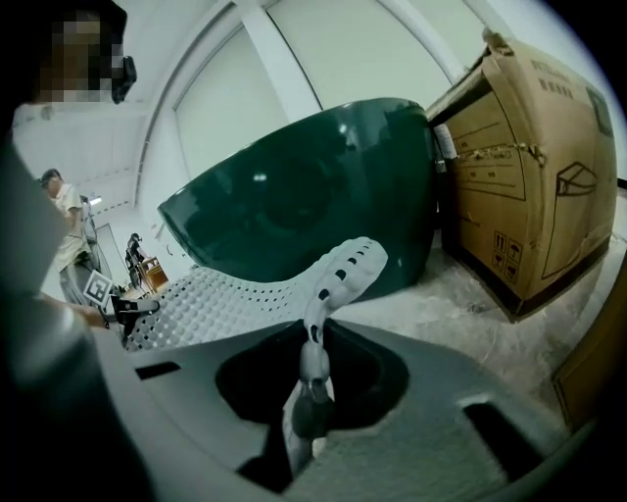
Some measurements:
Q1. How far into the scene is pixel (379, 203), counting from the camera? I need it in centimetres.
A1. 30.7 centimetres.

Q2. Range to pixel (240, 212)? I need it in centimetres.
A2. 35.9 centimetres.

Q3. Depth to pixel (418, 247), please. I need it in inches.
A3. Looks like 14.4 inches.

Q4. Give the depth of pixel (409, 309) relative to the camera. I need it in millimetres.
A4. Its depth is about 366 millimetres.

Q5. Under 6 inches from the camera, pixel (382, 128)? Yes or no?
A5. no

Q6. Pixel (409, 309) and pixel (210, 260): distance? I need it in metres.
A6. Just about 0.667 metres.

